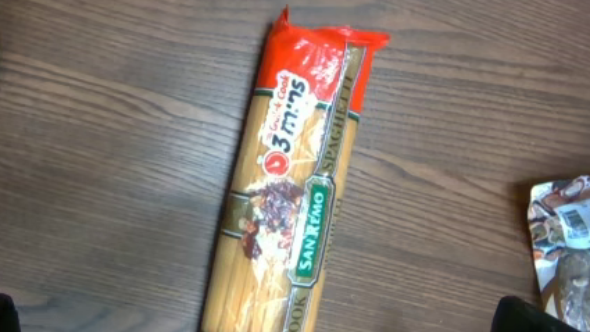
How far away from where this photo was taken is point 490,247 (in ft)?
1.336

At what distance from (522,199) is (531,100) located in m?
0.087

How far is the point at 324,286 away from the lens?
36.5 centimetres

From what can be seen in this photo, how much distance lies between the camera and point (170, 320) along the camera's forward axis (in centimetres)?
33.2

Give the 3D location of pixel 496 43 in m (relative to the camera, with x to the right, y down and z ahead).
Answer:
(0.173, -0.106, 0.408)

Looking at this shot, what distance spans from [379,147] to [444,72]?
3.44 inches

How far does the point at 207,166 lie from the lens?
0.339 meters

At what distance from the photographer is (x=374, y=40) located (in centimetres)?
34.2

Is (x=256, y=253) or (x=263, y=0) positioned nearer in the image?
(x=256, y=253)

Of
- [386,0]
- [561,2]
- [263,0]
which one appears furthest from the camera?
[561,2]

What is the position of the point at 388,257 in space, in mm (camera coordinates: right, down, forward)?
(75, 75, 381)

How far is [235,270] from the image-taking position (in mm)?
317

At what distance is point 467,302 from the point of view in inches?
15.80

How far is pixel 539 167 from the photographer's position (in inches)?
16.56

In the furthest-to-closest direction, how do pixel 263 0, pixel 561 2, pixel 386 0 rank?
pixel 561 2 → pixel 386 0 → pixel 263 0

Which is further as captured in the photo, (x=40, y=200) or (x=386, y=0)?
(x=386, y=0)

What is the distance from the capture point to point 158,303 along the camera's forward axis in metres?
0.330

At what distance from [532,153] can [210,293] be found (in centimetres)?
30.4

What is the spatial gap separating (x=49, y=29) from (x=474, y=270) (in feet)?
1.281

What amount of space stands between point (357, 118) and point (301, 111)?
49mm

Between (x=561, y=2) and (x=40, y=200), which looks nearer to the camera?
(x=40, y=200)

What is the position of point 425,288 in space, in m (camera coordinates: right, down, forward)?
(0.108, 0.102, 0.390)

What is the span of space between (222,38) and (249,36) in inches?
0.81
